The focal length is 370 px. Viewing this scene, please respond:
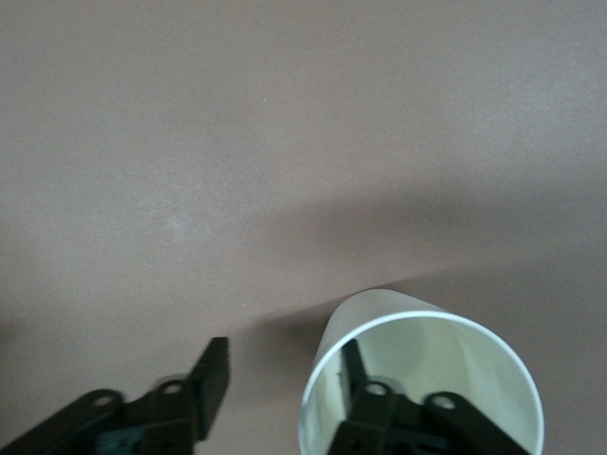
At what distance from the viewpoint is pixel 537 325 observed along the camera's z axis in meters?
0.194

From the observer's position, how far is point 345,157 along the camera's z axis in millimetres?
193

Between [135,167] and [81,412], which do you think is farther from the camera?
[135,167]

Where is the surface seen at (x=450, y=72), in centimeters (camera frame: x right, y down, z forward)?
(7.5, -8.2, 18.9)

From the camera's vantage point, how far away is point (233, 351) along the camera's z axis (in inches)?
7.85

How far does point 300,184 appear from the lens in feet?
0.636

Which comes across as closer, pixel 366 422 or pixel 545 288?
pixel 366 422

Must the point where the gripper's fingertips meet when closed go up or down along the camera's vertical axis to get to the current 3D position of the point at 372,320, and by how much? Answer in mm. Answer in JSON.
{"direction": "up", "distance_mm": 34}

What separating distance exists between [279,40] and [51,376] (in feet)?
0.728

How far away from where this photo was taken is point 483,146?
191 millimetres

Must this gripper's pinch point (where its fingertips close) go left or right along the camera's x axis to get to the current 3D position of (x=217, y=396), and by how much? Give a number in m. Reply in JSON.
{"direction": "left", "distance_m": 0.025}

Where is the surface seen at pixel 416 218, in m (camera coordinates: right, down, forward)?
(0.058, -0.007, 0.193)

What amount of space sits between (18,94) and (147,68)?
71 millimetres

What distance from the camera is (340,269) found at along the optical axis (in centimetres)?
19.6

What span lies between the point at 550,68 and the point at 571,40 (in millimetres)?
17

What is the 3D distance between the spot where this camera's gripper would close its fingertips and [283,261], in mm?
56

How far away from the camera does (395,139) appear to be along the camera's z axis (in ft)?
0.628

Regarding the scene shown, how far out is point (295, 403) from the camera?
20.0 centimetres

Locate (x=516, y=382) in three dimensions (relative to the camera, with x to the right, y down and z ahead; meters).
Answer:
(0.070, 0.050, 0.121)

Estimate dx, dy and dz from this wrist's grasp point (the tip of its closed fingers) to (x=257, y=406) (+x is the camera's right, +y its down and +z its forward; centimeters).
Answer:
(-1.7, 3.4, 3.6)

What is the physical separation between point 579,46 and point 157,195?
232mm

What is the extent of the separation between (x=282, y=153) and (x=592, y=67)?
16.5 cm

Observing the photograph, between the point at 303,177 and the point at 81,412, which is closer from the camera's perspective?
the point at 81,412

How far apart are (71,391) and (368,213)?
191 mm

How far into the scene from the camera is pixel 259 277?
0.646 feet
